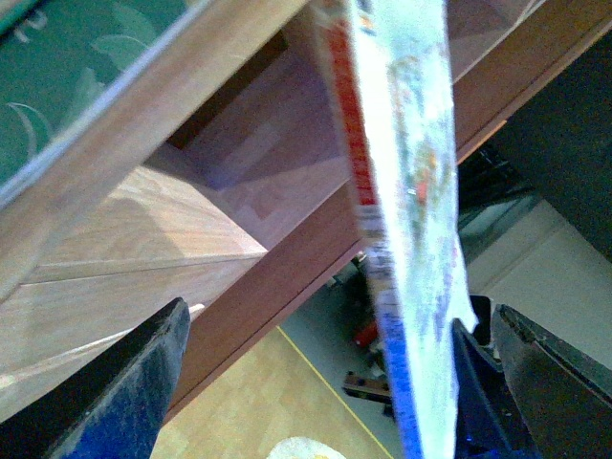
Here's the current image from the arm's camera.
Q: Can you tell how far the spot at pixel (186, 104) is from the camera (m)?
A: 0.209 metres
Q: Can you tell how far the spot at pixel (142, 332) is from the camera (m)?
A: 0.083 metres
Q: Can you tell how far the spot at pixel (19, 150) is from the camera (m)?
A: 0.185 metres
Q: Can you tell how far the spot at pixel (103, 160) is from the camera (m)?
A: 0.200 metres
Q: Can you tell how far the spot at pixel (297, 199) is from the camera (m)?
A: 0.818 metres
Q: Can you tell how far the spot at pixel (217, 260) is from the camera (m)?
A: 0.564 metres
